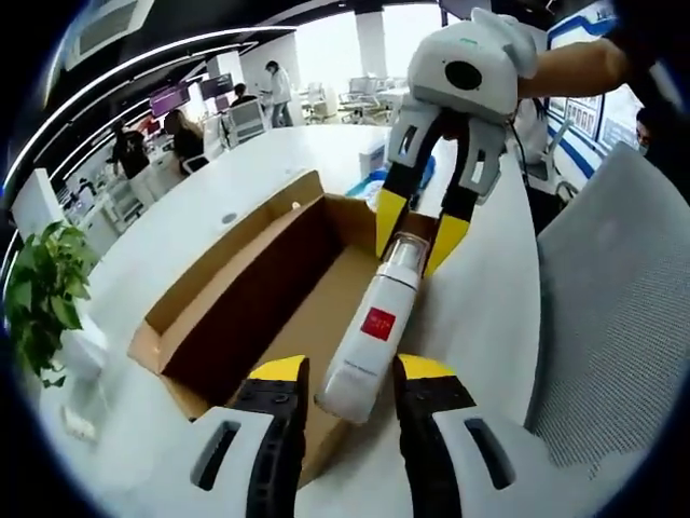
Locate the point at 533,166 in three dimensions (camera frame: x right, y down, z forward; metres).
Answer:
(1.383, -0.693, 1.223)

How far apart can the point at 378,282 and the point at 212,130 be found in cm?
287.0

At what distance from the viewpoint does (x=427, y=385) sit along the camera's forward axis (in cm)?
7.9

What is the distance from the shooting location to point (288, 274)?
0.264 meters

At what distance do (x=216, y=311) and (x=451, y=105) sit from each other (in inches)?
10.40

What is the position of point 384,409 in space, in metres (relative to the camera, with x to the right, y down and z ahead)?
(0.031, 0.150, 0.186)

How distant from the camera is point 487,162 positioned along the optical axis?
132 millimetres

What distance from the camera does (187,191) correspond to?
639mm

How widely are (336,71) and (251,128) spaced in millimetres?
2371

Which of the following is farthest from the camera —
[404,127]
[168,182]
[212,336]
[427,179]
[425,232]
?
[168,182]

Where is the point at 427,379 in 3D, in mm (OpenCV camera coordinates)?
(32, 52, 84)

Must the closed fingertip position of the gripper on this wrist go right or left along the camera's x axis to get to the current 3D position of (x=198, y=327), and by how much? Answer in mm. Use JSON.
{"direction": "left", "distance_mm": 141}

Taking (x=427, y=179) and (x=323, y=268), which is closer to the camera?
(x=323, y=268)

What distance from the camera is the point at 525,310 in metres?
0.235

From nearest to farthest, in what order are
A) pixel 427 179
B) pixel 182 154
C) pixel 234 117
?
pixel 427 179 → pixel 182 154 → pixel 234 117

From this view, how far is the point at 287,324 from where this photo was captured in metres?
0.262

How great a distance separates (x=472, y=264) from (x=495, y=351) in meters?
0.133

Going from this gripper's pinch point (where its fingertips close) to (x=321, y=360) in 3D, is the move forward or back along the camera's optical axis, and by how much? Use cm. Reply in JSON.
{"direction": "forward", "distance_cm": 10.3}

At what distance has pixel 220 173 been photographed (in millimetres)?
684

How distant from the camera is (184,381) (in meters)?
0.150

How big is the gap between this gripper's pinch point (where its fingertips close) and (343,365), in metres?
0.016

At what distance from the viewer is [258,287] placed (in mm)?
228

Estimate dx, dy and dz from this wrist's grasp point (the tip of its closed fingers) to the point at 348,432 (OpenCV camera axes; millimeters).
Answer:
(-1, 118, 47)

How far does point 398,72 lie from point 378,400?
4.621 meters

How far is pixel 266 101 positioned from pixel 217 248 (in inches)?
135.27

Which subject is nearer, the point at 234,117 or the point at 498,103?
the point at 498,103

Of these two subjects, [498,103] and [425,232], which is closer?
[498,103]
